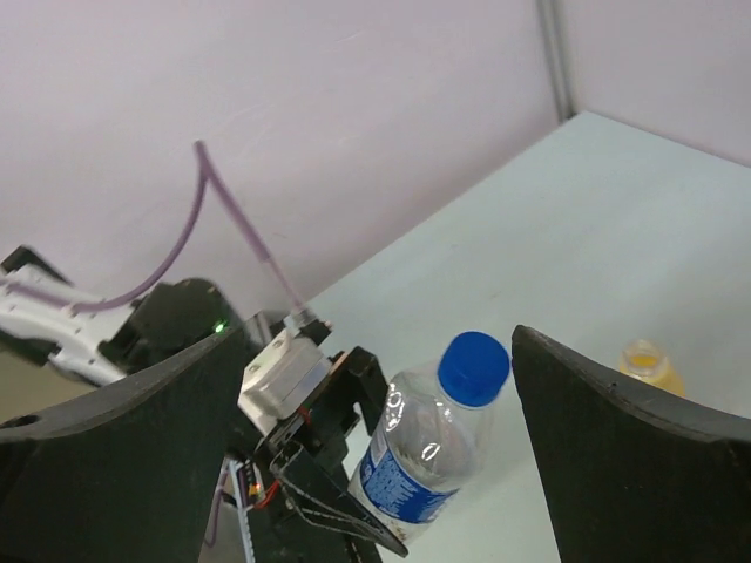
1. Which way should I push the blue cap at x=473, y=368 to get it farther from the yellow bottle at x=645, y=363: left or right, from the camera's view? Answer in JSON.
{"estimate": "left"}
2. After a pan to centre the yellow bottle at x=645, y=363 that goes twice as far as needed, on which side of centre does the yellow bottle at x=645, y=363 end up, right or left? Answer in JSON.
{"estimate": "left"}
